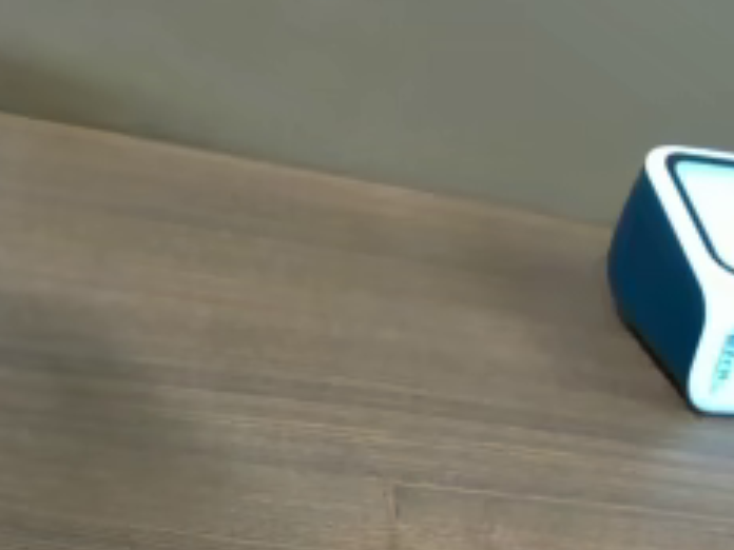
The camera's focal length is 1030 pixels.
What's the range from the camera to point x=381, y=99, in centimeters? 61
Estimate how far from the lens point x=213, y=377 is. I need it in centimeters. 42
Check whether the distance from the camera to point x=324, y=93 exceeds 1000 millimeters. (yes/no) no
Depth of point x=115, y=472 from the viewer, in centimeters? 36
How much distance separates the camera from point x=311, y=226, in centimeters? 56
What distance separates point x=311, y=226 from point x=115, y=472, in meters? 0.23
